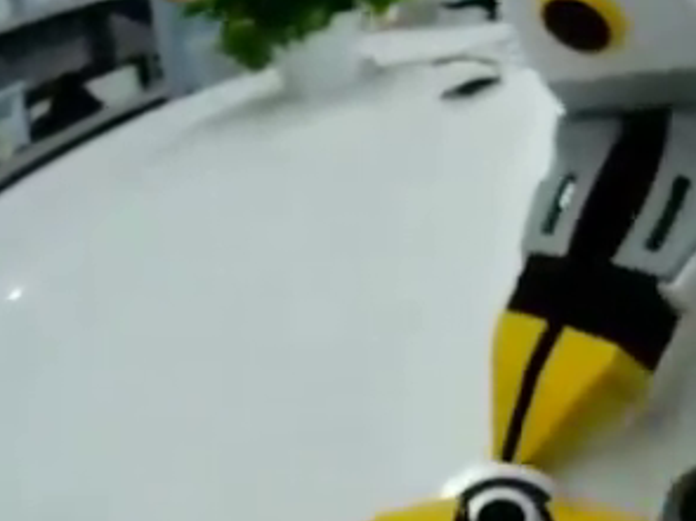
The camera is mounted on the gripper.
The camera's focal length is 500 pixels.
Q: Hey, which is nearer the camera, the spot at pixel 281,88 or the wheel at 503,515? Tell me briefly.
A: Should be the wheel at 503,515.
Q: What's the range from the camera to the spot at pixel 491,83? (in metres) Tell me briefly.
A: Roughly 0.65 m from the viewpoint.
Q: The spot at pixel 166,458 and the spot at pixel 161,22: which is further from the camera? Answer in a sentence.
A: The spot at pixel 161,22 is further away.
